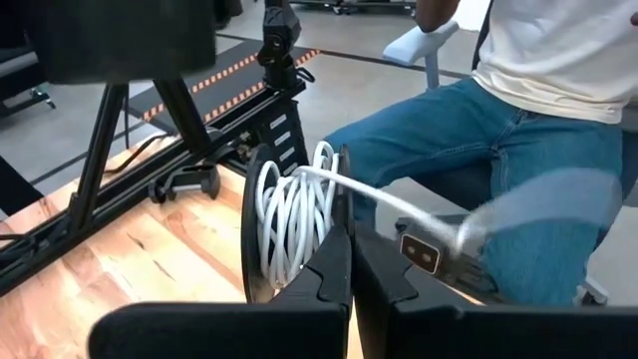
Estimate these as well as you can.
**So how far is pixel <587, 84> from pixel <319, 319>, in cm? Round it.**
77cm.

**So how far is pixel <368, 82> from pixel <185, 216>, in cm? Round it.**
208cm.

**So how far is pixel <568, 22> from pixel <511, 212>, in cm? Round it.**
35cm.

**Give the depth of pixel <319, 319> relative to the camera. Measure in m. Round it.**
0.03m.

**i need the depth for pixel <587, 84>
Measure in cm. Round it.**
59cm.

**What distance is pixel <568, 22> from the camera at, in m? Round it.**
0.56m.

